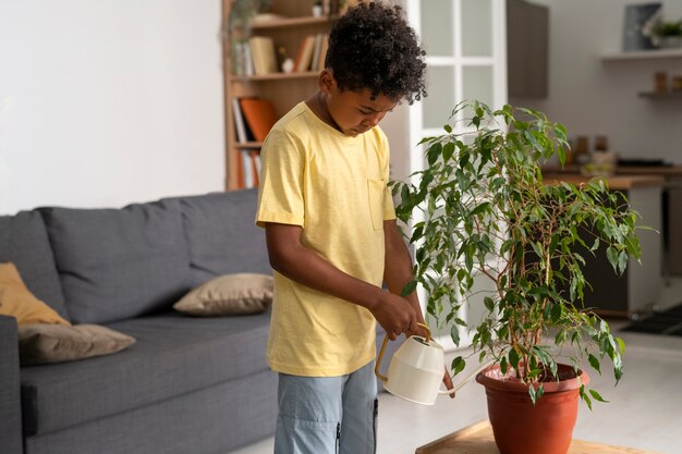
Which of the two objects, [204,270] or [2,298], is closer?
[2,298]

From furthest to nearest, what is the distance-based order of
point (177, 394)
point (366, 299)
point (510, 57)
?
point (510, 57)
point (177, 394)
point (366, 299)

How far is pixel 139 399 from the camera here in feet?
9.50

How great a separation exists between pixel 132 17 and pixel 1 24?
74 cm

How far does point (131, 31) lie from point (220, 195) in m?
0.94

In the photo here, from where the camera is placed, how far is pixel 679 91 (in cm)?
741

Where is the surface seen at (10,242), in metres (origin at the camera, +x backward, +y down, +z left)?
(-3.33, 0.05, 1.09)

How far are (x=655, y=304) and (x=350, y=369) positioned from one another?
4244 millimetres

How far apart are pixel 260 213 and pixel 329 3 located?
364 cm

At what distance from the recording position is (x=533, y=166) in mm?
1999

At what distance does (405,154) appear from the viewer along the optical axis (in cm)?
453

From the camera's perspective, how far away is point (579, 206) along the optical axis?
1.93 meters

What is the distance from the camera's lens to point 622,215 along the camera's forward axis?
6.33ft

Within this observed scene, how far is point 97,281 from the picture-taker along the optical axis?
3.52 meters

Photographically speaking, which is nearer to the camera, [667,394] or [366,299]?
[366,299]

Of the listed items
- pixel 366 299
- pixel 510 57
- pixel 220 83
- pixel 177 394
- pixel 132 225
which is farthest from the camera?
pixel 510 57

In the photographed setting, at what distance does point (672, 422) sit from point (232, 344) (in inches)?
61.8

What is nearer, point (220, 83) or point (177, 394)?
point (177, 394)

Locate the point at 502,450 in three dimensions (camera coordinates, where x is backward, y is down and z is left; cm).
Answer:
(-204, 45, -33)

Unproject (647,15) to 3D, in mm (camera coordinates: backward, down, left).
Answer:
(-7602, -1597, -2317)

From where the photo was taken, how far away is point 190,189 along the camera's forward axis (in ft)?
16.1

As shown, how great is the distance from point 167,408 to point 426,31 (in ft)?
7.56

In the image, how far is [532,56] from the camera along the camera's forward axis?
7.68 meters
